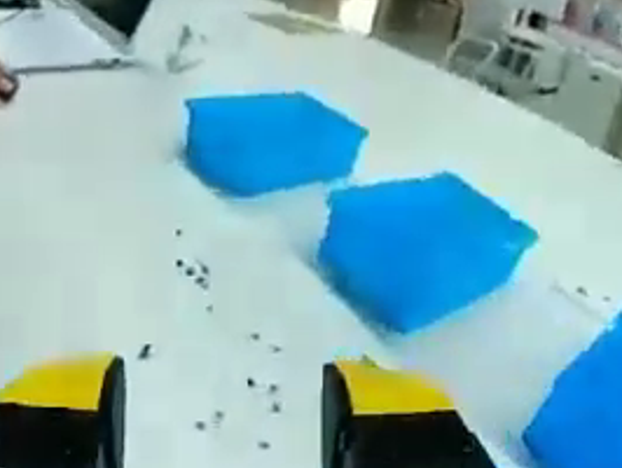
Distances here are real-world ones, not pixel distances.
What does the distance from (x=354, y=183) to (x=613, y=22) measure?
12.254 feet

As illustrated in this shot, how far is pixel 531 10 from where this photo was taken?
13.537 ft

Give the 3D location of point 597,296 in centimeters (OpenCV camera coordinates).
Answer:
(29.6, 7.8, 44.9)

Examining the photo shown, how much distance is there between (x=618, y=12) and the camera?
3013 mm

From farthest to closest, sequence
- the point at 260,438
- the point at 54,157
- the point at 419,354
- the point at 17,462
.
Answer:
the point at 54,157, the point at 419,354, the point at 260,438, the point at 17,462

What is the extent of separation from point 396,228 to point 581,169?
1.771ft

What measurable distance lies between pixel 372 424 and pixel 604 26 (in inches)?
161.31

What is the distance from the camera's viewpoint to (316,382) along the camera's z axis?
29.9 cm

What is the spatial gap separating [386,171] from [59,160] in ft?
1.182

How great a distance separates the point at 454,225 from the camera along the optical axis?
445 millimetres

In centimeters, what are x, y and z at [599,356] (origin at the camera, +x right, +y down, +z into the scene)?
(20.9, 9.7, 30.6)

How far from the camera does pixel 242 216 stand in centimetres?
42.5

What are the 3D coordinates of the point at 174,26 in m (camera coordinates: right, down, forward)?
(-0.280, -0.428, 0.936)

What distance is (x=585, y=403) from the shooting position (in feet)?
0.829

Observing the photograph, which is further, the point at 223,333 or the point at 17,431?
the point at 223,333

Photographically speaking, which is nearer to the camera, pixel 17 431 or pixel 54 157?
pixel 17 431

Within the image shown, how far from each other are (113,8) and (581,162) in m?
0.856

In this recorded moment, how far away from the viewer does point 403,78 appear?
0.966 meters

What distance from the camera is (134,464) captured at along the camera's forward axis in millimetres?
220

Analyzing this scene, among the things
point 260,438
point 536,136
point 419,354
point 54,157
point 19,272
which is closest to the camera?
point 260,438

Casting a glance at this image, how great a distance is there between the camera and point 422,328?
0.362m

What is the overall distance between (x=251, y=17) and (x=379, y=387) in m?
1.245

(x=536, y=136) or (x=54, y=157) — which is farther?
(x=536, y=136)
